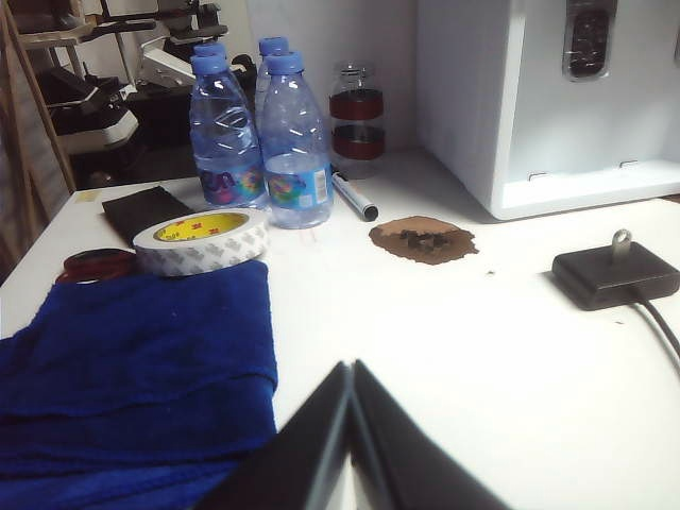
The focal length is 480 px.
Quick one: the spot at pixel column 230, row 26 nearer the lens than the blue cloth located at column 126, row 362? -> no
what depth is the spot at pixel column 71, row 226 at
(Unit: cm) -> about 54.4 cm
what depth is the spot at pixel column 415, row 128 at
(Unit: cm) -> about 65.8 cm
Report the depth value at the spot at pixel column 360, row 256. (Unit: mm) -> about 446 mm
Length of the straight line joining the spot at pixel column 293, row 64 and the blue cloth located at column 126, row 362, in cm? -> about 28.8 cm
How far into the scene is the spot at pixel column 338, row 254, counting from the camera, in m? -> about 0.451 m
